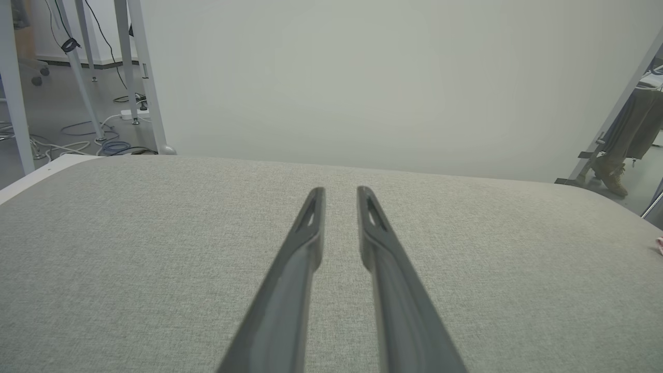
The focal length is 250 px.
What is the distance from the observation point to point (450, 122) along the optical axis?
65.7 cm

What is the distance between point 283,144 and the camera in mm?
694

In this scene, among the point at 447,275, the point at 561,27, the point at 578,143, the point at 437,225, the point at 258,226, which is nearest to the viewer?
the point at 447,275

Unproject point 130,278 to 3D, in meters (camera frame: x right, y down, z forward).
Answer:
(-0.180, 0.091, 0.220)

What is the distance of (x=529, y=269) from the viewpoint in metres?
0.285

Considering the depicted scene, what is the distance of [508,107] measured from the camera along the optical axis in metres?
0.636

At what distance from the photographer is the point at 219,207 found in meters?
0.314

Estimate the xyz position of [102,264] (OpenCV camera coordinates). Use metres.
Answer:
(-0.214, 0.082, 0.227)

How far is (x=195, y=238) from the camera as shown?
26.7cm

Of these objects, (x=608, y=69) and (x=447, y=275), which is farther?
(x=608, y=69)

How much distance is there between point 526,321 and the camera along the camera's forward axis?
22.8 cm

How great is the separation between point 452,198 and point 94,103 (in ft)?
7.020

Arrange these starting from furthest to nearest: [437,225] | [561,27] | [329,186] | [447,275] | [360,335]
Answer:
[561,27]
[329,186]
[437,225]
[447,275]
[360,335]

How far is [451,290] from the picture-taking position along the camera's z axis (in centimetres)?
24.7

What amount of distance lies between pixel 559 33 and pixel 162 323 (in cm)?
85.8

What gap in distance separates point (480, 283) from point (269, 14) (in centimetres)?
60.8

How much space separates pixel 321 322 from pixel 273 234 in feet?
0.361

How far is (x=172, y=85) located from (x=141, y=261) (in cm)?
53.0

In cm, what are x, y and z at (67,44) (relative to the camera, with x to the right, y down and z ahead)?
(-101.7, -50.9, 90.9)

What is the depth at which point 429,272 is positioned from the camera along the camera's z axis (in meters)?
0.262

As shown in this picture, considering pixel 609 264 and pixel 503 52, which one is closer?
pixel 609 264

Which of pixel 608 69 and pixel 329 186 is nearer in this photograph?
pixel 329 186

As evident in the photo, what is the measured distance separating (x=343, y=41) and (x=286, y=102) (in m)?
0.194
